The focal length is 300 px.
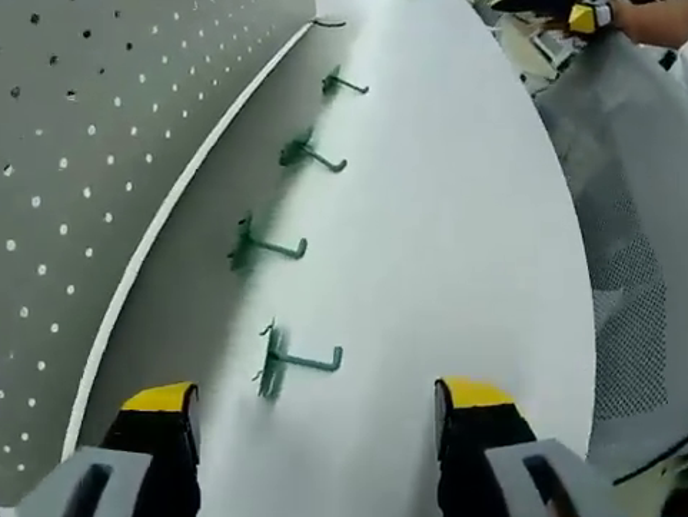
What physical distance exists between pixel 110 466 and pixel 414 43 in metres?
0.535

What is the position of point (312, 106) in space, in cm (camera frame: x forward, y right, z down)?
(27.4, -2.9, -15.1)

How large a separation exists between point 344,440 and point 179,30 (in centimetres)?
28.7

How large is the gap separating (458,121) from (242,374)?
297mm

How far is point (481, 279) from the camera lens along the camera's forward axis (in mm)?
192

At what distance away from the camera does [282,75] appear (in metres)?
0.308

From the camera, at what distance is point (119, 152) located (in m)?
0.140

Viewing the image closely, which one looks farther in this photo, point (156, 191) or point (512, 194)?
point (512, 194)

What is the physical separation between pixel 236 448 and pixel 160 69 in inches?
9.64

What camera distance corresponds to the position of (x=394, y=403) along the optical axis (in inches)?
6.10

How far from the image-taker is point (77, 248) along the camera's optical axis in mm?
123

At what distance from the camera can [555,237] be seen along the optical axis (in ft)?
0.696

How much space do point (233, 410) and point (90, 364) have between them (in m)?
0.108

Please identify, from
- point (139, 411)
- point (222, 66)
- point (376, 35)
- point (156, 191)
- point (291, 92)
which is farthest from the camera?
point (376, 35)

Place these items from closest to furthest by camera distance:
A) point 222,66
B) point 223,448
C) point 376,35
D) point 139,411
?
point 139,411, point 223,448, point 222,66, point 376,35

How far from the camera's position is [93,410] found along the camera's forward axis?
0.132 metres

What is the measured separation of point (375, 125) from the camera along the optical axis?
26.2 centimetres

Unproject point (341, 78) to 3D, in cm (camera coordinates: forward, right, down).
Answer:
(30.6, 0.1, -20.8)

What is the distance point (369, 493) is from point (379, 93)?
34.6 centimetres

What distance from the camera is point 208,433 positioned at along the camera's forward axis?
0.139m

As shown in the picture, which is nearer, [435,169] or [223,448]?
[223,448]

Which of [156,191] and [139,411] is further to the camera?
[156,191]

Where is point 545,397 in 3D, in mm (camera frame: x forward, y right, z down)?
(153, 137, 93)
